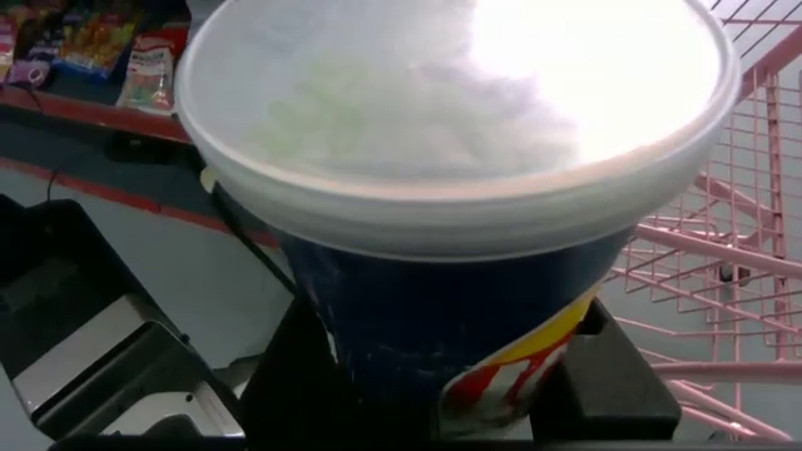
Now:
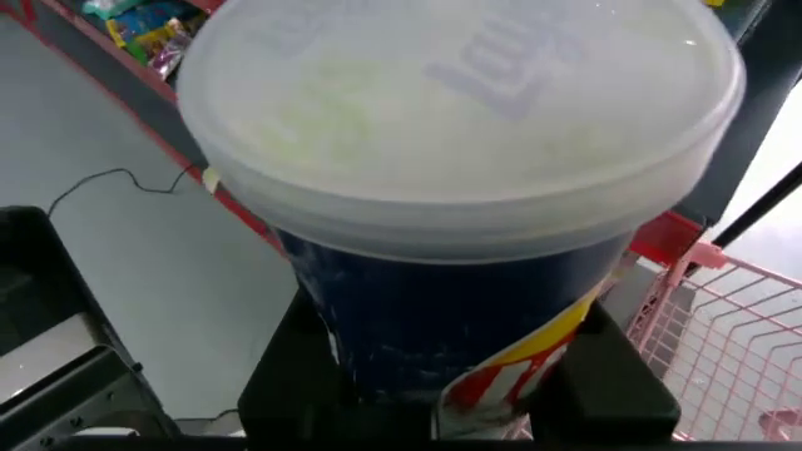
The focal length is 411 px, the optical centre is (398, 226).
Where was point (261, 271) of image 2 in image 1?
[178, 245]
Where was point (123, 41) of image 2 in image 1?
out of view
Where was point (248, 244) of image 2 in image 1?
[156, 226]
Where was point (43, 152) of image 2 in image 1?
out of view
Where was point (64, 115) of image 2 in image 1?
out of view
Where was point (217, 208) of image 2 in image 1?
[111, 205]
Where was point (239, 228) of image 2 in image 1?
[142, 214]
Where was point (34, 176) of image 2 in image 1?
out of view
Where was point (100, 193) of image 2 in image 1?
out of view
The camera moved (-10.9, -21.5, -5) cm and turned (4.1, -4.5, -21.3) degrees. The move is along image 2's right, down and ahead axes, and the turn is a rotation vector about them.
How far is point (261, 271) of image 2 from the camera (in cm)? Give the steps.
Match in image 1: (178, 245)
Lens distortion: small
Corrected for the turn = (178, 245) rotated by (-4.1, 4.5, 21.3) degrees = (220, 200)
Shift in y = 200 - 271 = -71 px
Pixels from centre = 200 - 226 = -26 px
Depth = (focal length * move down - pixels from centre * move ahead) / shift = (411 * (-21.5) - (-26) * (-5)) / (-71) = (-8836.5 - 130) / (-71) = -8966.5 / (-71) = 126.3 cm
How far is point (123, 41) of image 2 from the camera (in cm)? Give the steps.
Match in image 1: out of view, so can't triangulate
Depth by eye ~ 115.3 cm
